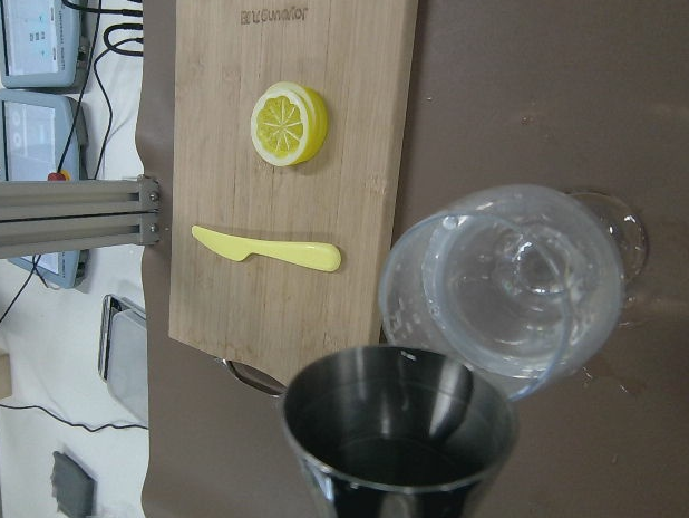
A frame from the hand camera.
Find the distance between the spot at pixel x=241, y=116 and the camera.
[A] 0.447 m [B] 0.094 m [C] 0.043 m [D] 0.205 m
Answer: A
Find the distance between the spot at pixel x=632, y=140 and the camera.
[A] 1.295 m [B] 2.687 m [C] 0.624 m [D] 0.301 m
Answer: D
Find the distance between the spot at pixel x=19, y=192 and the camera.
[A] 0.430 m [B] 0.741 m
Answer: A
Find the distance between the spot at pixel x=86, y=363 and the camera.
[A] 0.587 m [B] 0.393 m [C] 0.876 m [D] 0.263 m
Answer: C
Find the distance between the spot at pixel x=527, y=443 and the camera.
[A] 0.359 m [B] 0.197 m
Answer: A
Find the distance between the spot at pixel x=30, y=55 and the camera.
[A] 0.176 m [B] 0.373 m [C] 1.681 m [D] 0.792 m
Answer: D
